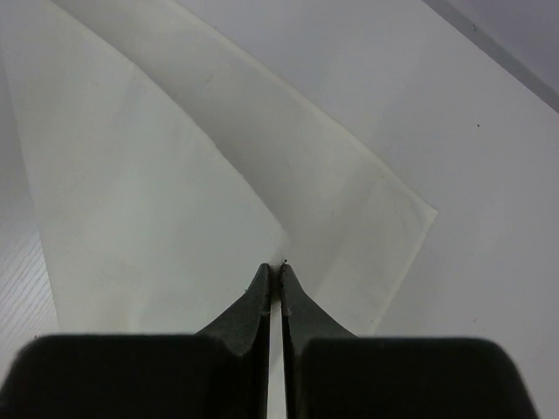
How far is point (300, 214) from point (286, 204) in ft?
0.055

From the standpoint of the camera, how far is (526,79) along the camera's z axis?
16.39 inches

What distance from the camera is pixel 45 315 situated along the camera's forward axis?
29.8 cm

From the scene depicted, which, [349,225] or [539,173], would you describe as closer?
[349,225]

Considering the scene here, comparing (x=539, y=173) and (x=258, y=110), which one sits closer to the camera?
(x=258, y=110)

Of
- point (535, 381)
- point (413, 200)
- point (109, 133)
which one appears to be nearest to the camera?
point (109, 133)

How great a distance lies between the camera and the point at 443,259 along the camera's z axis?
0.381m

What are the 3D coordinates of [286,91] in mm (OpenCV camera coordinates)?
(9, -120, 345)

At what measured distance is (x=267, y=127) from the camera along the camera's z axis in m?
0.340

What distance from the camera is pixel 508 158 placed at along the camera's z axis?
15.81 inches

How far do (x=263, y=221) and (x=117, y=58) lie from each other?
20.3cm

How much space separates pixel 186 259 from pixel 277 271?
0.193 m

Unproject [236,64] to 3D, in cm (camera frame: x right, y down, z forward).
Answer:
(-4.1, -14.4, 33.4)

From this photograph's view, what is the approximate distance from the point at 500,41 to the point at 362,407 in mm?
504

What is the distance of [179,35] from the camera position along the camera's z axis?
32.3 centimetres

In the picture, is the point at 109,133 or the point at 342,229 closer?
the point at 109,133

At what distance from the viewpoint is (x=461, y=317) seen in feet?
1.266

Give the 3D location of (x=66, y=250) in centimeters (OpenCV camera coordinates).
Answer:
(-18.9, 3.6, 30.2)

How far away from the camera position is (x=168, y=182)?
0.317 m

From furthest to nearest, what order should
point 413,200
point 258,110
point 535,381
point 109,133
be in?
point 535,381 → point 413,200 → point 258,110 → point 109,133

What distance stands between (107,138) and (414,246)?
329 millimetres

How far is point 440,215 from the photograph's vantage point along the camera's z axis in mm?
381

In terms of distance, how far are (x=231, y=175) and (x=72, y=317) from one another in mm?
192
